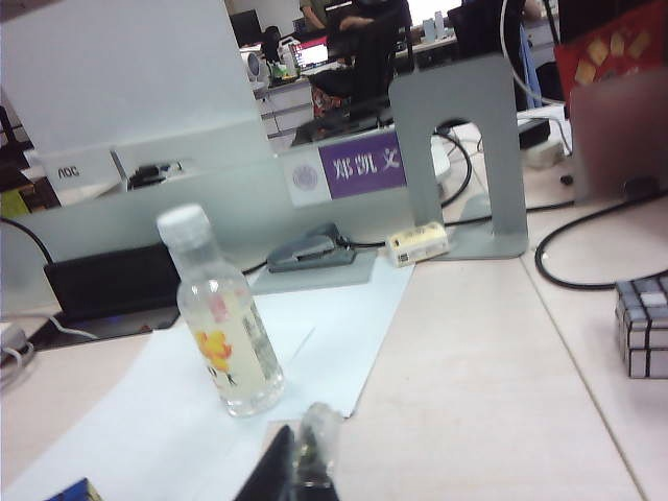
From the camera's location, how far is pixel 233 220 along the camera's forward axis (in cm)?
73.7

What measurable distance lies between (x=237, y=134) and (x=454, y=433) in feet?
2.02

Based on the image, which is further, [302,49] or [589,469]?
[302,49]

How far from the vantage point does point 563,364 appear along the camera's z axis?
16.49 inches

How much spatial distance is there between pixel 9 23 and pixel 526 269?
0.96 m

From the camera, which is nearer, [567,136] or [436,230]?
[436,230]

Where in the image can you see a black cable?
(573, 285)

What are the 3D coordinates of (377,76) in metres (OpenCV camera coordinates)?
(0.126, -0.583, 1.611)

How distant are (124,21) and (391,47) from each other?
1.00 meters

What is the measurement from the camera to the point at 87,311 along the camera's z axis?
2.551 ft

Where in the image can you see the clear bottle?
(221, 328)

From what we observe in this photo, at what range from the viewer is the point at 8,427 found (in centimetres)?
54.2

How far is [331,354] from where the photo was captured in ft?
1.68

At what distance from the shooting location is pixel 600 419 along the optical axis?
36.2cm

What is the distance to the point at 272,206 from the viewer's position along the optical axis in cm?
71.7

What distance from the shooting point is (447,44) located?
3.22m

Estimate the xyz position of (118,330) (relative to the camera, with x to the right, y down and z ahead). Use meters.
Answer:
(-0.323, 0.119, 0.696)

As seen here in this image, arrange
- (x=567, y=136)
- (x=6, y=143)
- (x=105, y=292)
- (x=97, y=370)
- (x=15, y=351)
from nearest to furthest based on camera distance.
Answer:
(x=97, y=370) → (x=15, y=351) → (x=105, y=292) → (x=567, y=136) → (x=6, y=143)

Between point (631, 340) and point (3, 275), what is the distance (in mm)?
934

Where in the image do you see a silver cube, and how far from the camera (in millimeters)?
[645, 324], 363 millimeters
